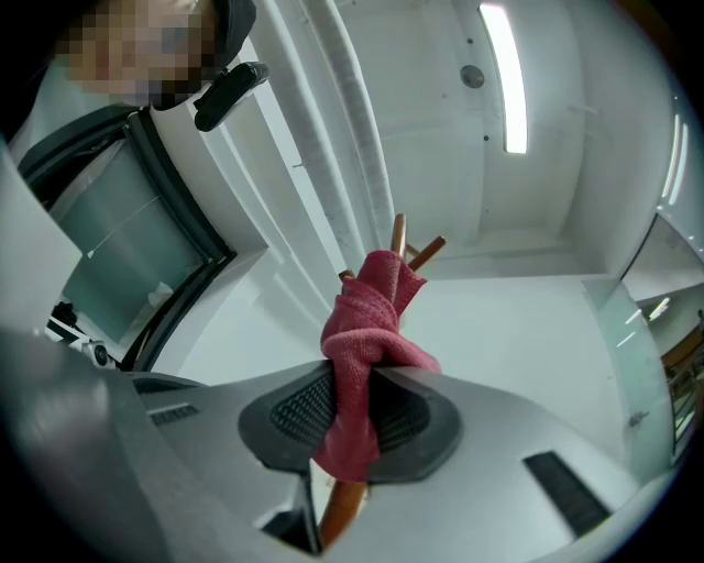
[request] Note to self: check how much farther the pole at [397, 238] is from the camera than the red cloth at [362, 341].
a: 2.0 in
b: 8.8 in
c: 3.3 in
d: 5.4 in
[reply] b
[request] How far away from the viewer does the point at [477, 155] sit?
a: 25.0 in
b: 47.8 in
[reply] b
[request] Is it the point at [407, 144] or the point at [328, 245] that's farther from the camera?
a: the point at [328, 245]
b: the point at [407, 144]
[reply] b
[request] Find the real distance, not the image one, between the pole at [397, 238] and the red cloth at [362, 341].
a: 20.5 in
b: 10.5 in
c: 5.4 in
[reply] b
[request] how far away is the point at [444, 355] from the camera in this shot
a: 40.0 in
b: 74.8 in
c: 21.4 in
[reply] a
